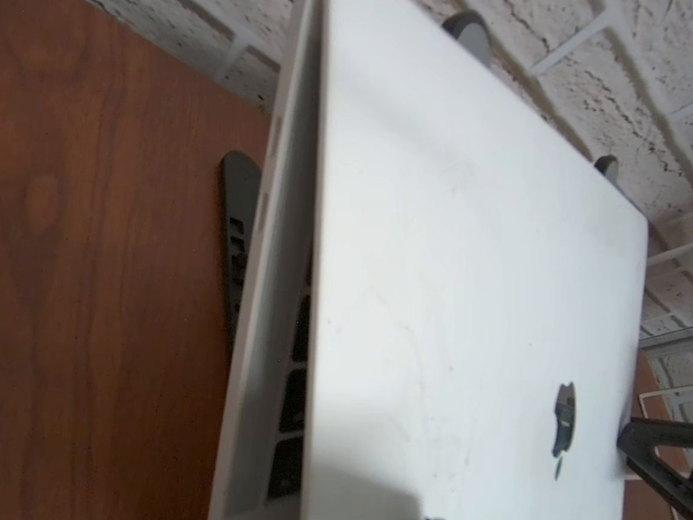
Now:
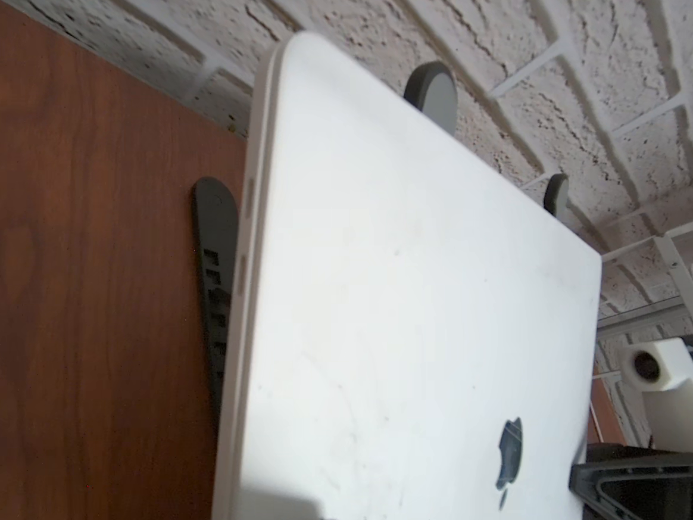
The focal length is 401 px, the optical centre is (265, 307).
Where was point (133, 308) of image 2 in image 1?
[149, 260]
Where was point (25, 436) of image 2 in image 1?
[37, 362]
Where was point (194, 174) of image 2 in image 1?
[221, 147]
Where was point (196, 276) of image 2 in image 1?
[219, 241]
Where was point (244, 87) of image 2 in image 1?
[273, 65]
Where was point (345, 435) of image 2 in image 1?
moved
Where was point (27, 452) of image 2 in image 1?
[38, 377]
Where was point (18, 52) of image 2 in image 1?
[58, 21]
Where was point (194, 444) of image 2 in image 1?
[201, 394]
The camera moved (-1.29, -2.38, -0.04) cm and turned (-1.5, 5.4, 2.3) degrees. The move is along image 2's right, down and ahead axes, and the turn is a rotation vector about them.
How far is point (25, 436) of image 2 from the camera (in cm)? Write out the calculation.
Same point in image 1: (37, 362)
Lens distortion: small, but non-square pixels can throw off triangulation
Depth ≈ 14.2 cm
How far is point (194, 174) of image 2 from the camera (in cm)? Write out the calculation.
Same point in image 1: (221, 147)
Lens distortion: small, but non-square pixels can throw off triangulation
Depth ≈ 23.8 cm
